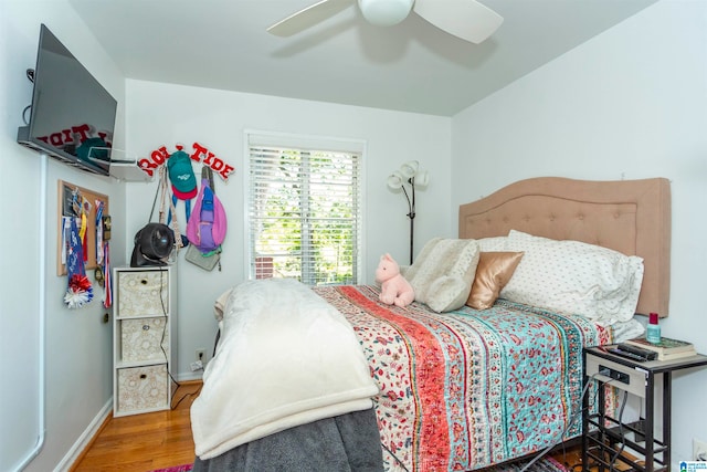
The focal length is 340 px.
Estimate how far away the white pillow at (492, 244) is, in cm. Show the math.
Opposite edges: (478, 244), (506, 243)
Actual span ≈ 19.0 cm
Span in pixels = √((506 − 478)² + (244 − 243)²) = 28 px
Depth = focal length × actual span / span in pixels = 340 × 19.0 / 28 = 230.7 cm
